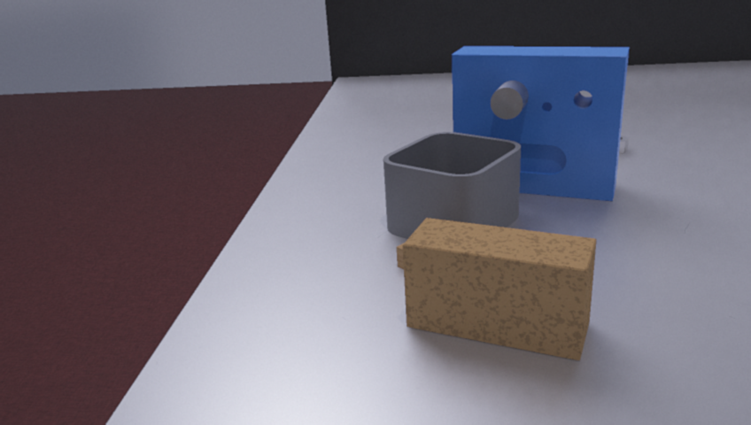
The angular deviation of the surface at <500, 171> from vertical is 0°.
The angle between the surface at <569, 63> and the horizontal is 90°.
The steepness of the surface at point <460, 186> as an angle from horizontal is 90°.
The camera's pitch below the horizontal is 23°.
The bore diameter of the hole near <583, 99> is 1.6cm.
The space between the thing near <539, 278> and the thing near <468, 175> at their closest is 7.0cm.
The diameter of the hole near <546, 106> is 0.9cm.
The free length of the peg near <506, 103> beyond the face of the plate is 2.7cm.
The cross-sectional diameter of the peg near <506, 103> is 2.8cm.
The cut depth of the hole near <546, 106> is 0.4cm.
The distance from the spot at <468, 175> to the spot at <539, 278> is 13.8cm.
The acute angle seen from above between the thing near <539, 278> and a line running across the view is 24°.
